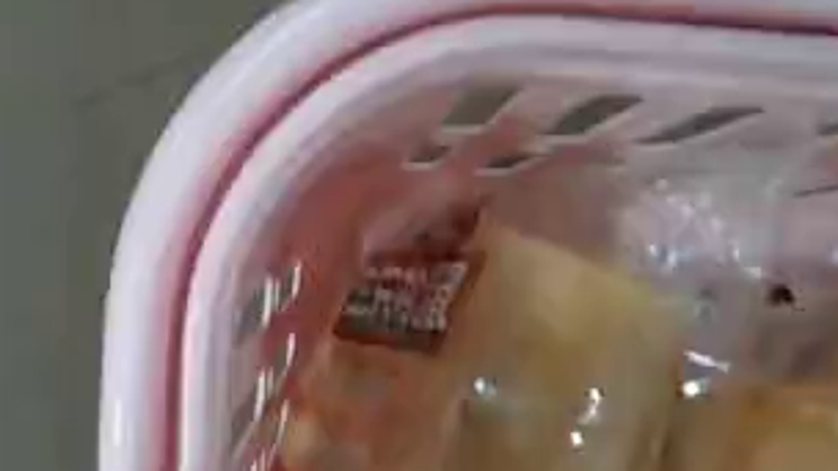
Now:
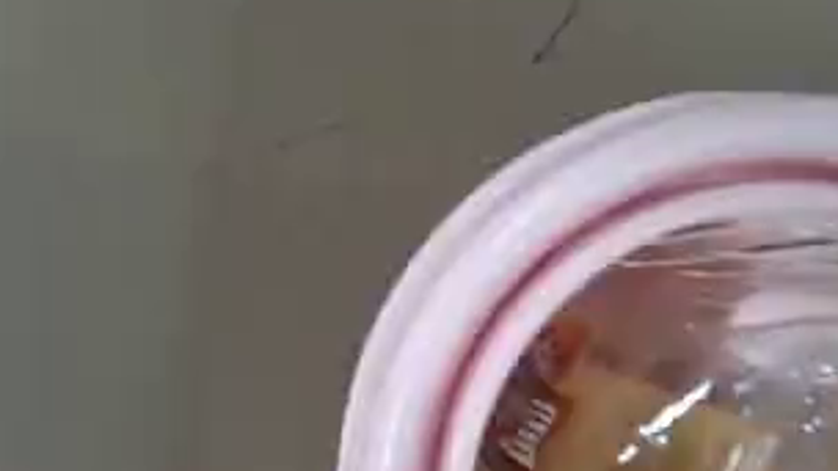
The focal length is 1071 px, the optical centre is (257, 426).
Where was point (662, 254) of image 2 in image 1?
[529, 161]
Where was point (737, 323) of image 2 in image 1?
[617, 230]
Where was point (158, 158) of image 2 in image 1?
[23, 99]
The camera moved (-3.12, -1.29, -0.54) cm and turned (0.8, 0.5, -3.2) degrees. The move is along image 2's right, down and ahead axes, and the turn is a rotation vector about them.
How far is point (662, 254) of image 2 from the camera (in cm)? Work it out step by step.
Same point in image 1: (529, 161)
Lens distortion: small
Without the rotation = (529, 161) rotated by (-0.8, -0.5, 3.2) degrees = (532, 193)
Disparity in x = 532 - 662 = -130 px
Pixels from centre = 532 - 257 = 275 px
Depth = (focal length * move right - pixels from centre * move ahead) / disparity = (1071 * (-3.12) - 275 * (-0.54)) / (-130) = (-3341.52 - (-148.5)) / (-130) = -3193.02 / (-130) = 24.6 cm
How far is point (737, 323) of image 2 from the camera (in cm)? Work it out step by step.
Same point in image 1: (617, 230)
Lens distortion: small
Without the rotation = (617, 230) rotated by (-0.8, -0.5, 3.2) degrees = (616, 266)
Disparity in x = 616 - 737 = -121 px
Pixels from centre = 616 - 257 = 359 px
Depth = (focal length * move right - pixels from centre * move ahead) / disparity = (1071 * (-3.12) - 359 * (-0.54)) / (-121) = (-3341.52 - (-193.86)) / (-121) = -3147.66 / (-121) = 26.0 cm
